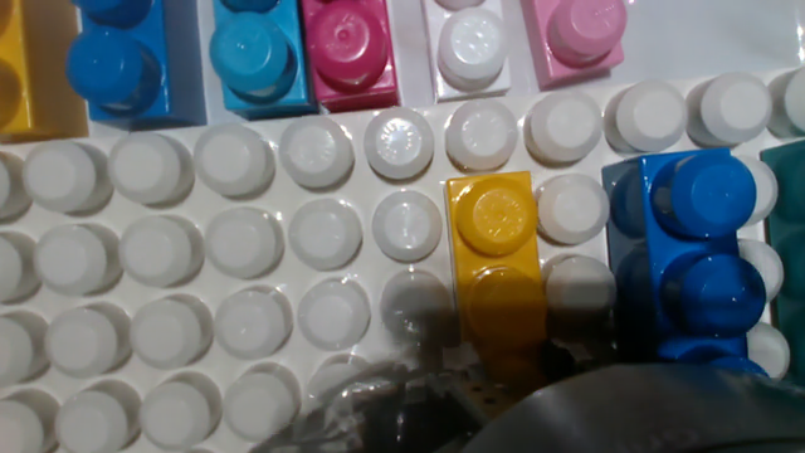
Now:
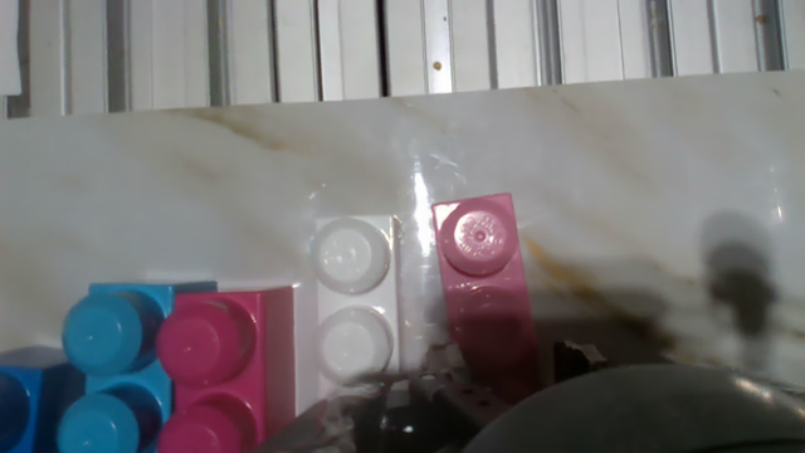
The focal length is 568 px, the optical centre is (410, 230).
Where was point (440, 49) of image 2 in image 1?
out of view
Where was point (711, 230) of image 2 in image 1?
out of view
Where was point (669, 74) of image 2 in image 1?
out of view
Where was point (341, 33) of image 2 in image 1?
out of view
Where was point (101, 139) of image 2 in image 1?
out of view
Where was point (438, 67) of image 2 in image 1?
out of view
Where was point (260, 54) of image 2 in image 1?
out of view
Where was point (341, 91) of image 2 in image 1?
out of view
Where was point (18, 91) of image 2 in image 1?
out of view
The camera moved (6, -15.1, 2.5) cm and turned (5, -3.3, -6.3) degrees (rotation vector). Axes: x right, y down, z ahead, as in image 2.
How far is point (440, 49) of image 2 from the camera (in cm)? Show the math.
Same point in image 1: out of view, so can't triangulate
Depth ≈ 24.1 cm
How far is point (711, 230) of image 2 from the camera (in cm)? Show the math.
Same point in image 1: out of view, so can't triangulate
Depth ≈ 22.8 cm
